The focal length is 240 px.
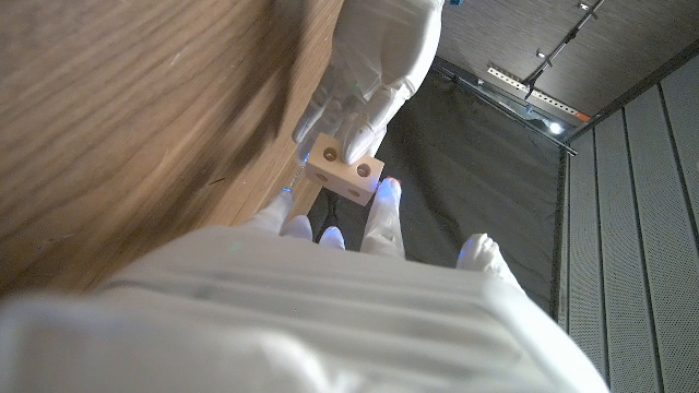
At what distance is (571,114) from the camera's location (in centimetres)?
193.6

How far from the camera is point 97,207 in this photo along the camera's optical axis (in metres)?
0.14

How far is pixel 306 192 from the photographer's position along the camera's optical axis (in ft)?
1.91

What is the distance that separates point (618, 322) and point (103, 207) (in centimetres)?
187.7

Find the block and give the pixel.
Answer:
(344, 173)

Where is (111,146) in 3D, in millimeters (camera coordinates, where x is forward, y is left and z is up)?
(129, 128, 28)

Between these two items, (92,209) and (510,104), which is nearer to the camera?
(92,209)

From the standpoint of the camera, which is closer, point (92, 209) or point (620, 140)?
point (92, 209)

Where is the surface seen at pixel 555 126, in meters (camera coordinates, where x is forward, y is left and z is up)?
(2.058, -1.712, 0.617)

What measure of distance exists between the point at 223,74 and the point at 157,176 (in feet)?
0.27

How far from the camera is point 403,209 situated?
77.7 centimetres

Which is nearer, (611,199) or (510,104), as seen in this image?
(611,199)

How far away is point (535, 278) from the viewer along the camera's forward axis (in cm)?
78.0

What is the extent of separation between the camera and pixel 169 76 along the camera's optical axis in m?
0.14

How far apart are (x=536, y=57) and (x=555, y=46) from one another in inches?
4.36

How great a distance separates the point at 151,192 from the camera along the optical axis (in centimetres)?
16.4

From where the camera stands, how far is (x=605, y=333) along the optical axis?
3.990 ft

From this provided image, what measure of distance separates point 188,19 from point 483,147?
1006mm
